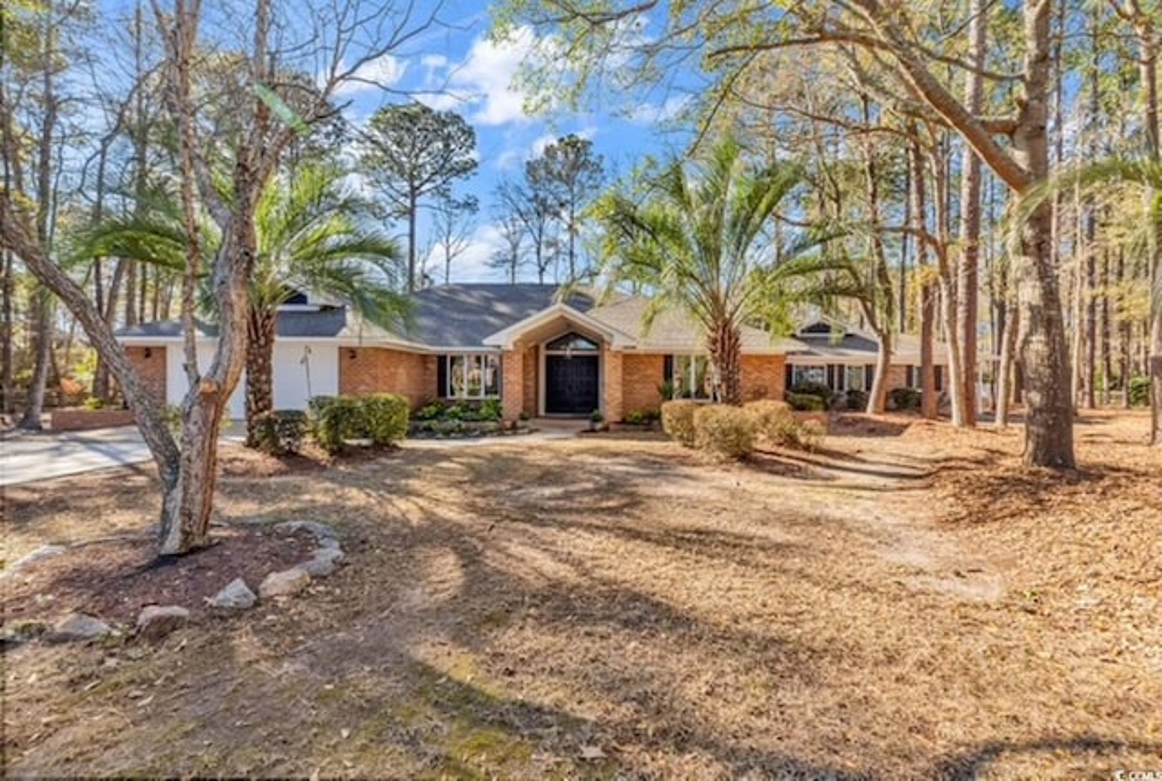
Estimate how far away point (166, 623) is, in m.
3.962
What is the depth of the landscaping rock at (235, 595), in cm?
437.9
